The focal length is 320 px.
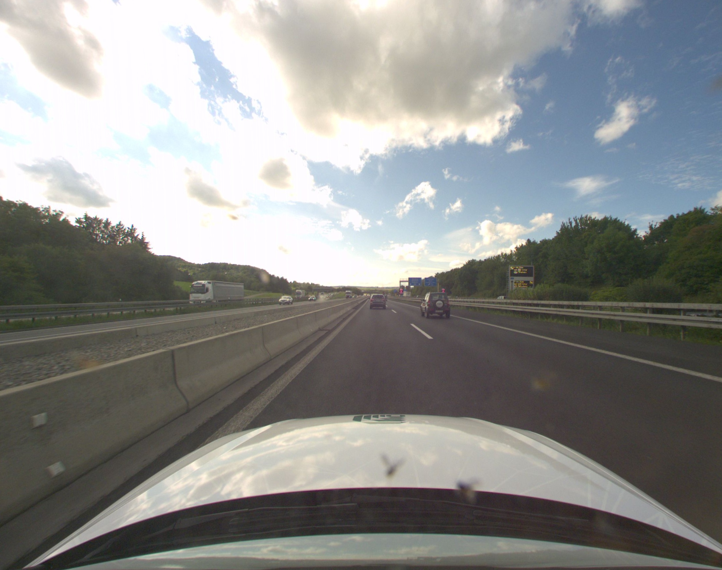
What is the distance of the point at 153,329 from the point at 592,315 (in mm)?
16907

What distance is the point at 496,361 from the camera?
7043mm

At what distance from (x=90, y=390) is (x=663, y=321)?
49.5 ft

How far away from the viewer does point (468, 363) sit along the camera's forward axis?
6.90 meters

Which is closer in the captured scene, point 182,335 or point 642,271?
point 182,335

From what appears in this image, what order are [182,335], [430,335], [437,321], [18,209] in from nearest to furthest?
[182,335], [430,335], [437,321], [18,209]

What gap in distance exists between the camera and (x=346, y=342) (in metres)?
10.7

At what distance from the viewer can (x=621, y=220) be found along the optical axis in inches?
1835

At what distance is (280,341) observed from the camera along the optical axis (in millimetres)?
9220

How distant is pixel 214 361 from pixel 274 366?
1.88 metres

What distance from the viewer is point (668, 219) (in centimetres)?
4403

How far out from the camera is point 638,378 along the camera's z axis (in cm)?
534

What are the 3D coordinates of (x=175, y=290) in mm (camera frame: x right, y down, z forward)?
(-34806, 1095, 62078)

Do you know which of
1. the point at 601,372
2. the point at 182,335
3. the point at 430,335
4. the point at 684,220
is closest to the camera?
the point at 601,372

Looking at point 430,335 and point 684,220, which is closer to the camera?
point 430,335

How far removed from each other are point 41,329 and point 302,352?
19.7 meters

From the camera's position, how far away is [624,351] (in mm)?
7896

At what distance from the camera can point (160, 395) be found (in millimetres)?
4106

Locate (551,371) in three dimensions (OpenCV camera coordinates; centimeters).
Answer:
(366, 164, 594)

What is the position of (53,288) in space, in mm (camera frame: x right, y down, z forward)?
(-46298, 566, 50691)

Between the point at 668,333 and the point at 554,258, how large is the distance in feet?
167

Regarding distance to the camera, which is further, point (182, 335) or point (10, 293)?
point (10, 293)

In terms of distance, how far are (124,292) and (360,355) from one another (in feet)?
178
